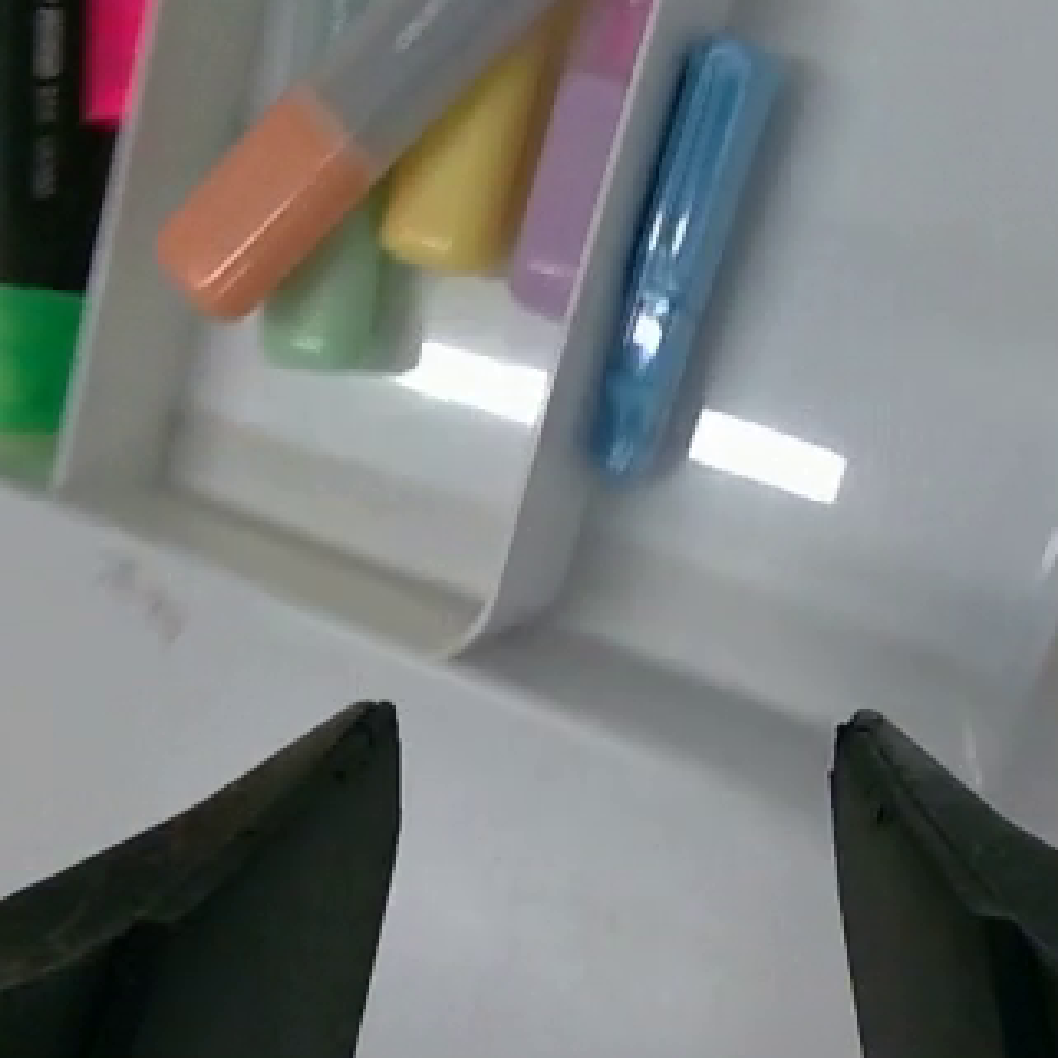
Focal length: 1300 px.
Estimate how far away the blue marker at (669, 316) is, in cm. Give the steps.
Actual size ≈ 8.3 cm
Edge pixels: (623, 487), (745, 42)
Size in the image = √((745 - 623)² + (487 - 42)²) = 461 px
Distance = focal length × actual size / size in the image = 1300 × 8.3 / 461 = 23.4 cm
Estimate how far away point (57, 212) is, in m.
0.276
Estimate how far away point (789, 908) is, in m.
0.268
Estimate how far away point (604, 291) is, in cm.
23.8
